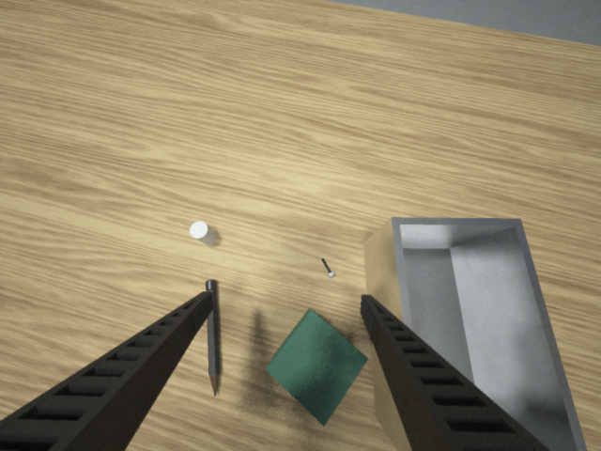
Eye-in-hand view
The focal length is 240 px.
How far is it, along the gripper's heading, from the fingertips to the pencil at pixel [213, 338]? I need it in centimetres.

Projected onto the approach axis, the distance from the fingertips to the pencil at pixel [213, 338] comes to 4.4 centimetres.

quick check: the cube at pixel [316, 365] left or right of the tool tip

Measured against the claw, the cube at pixel [316, 365] lies right.

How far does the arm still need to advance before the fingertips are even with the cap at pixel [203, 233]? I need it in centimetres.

The cap at pixel [203, 233] lies ahead of the gripper tips, along the gripper axis, by 7.2 centimetres.

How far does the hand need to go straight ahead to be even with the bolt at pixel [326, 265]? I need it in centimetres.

The gripper's remaining advance to be level with the bolt at pixel [326, 265] is 8.0 centimetres.

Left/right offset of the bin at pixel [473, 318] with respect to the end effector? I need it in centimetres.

The left/right displacement of the bin at pixel [473, 318] relative to the tool tip is 15.1 centimetres to the right.

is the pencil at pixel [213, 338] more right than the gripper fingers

no

